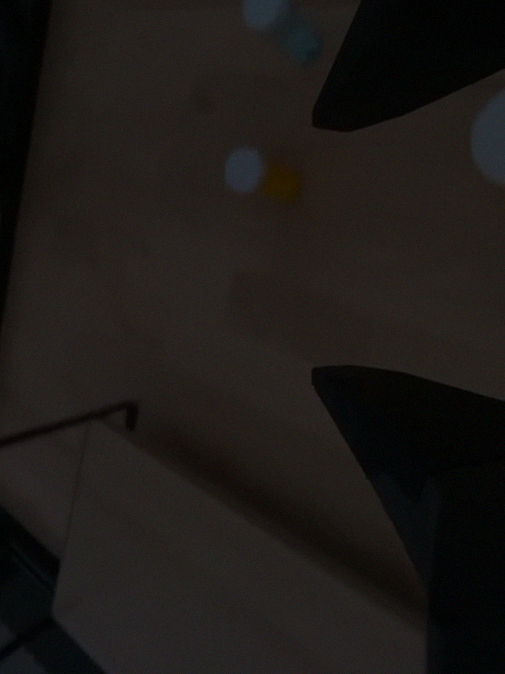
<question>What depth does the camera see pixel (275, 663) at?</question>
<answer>12.0 inches</answer>
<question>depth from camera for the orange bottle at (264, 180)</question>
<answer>10.3 inches</answer>
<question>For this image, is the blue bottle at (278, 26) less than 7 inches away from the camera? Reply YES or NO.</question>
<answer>NO</answer>
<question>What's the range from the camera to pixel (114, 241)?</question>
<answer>15.9 inches</answer>
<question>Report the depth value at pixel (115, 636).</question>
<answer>15.0 inches</answer>
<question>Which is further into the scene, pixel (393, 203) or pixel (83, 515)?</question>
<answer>pixel (83, 515)</answer>
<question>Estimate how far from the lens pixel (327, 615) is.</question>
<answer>11.1 inches</answer>
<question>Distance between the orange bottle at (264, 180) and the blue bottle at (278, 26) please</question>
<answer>3.5 inches</answer>
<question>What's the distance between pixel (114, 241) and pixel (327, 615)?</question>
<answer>12.8 inches</answer>
